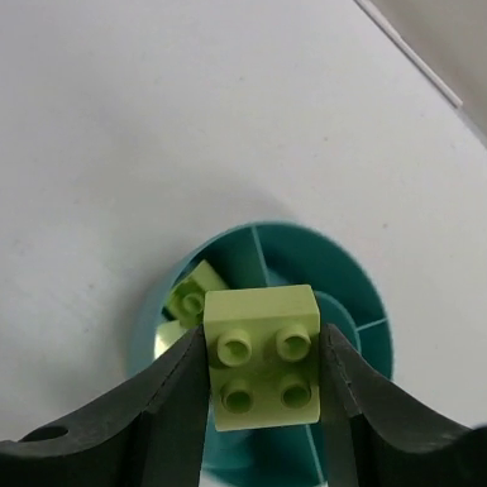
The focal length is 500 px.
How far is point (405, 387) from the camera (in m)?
0.428
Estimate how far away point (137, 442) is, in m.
0.072
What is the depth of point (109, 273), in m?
0.328
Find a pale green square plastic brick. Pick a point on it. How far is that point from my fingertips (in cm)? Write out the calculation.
Where the fingertips would meet: at (266, 336), depth ≈ 14.9 cm
Pale green square plastic brick: at (262, 332), depth ≈ 14.0 cm
Forward = object depth - fingertip depth = 14.0 - 14.9 = -0.9 cm
Right of the fingertips ≈ -0.1 cm
Down from the fingertips ≈ -0.2 cm
Straight-line distance = sqrt(forward^2 + right^2 + down^2) = sqrt((-0.9)^2 + (-0.1)^2 + (-0.2)^2) = 0.9 cm
